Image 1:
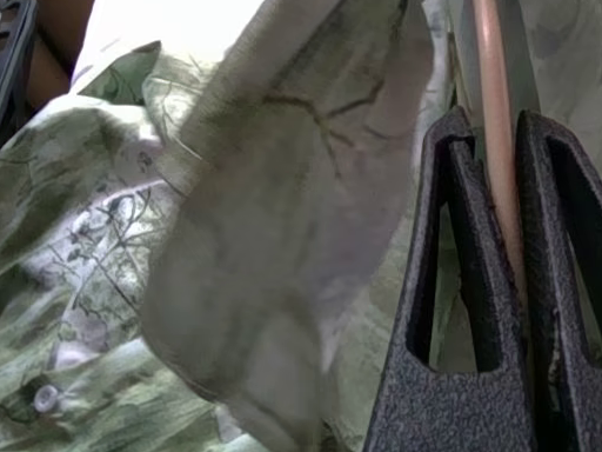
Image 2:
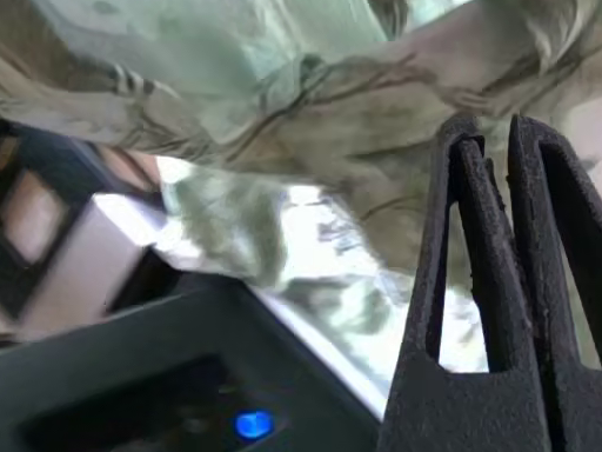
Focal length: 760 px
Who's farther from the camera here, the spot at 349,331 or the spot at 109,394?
the spot at 349,331

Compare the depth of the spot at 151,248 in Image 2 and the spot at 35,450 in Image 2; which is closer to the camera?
the spot at 35,450 in Image 2

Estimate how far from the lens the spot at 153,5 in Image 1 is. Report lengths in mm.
~647 mm

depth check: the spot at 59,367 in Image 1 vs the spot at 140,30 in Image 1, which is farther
the spot at 140,30 in Image 1

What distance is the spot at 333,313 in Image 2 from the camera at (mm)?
~487 mm

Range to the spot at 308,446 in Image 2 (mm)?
~432 mm

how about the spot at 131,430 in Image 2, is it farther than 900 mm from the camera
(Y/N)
N

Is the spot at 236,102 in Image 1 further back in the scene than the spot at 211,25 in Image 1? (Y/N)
N

